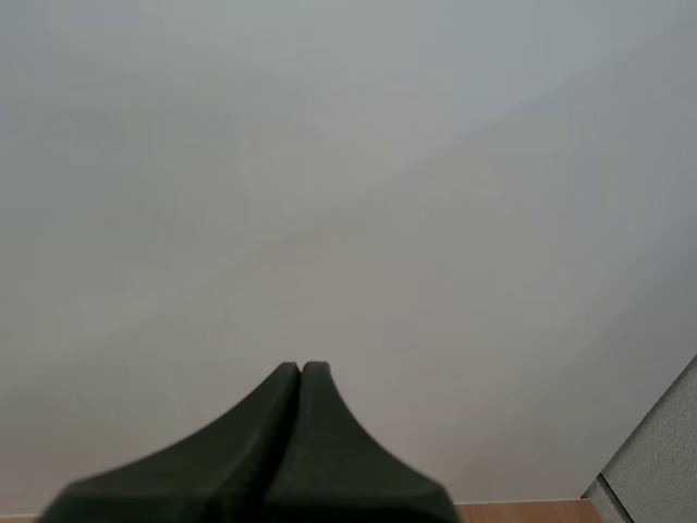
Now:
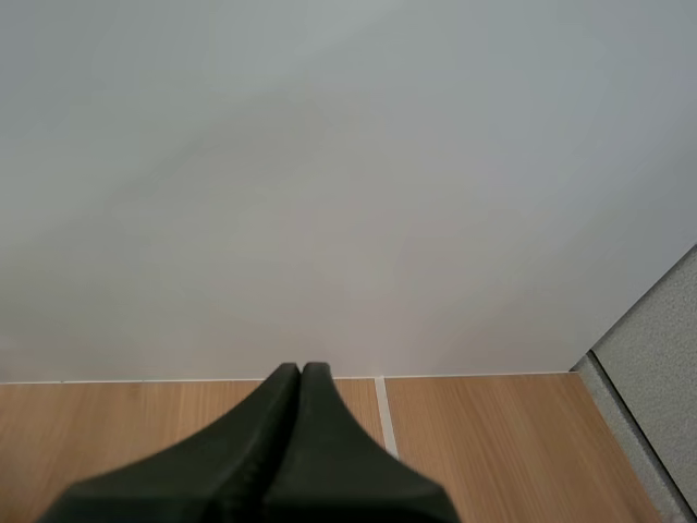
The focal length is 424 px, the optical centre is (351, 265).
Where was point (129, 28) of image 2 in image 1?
[166, 200]
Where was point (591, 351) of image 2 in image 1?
[601, 475]
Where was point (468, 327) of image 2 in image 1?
[471, 452]
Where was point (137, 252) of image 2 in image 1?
[148, 382]
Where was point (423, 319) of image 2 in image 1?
[424, 445]
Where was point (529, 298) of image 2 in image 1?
[529, 422]
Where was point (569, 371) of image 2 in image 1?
[580, 498]
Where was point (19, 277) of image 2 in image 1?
[29, 406]
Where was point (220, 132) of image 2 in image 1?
[236, 278]
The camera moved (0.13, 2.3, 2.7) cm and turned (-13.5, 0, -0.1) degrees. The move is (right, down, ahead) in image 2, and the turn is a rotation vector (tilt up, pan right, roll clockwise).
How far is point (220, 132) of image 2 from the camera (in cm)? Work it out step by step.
In image 1: (236, 278)
Lens distortion: small
With the camera's turn undone = (236, 278) rotated by (13.5, 0, 0.1) degrees = (234, 177)
Parallax in y = 177 - 132 = 45 px
Pixels from centre = 177 - 265 = -88 px
Depth = (focal length * move down - pixels from centre * move ahead) / parallax = (424 * 2.3 - (-88) * 2.7) / 45 = (975.2 - (-237.6)) / 45 = 1212.8 / 45 = 27.0 cm
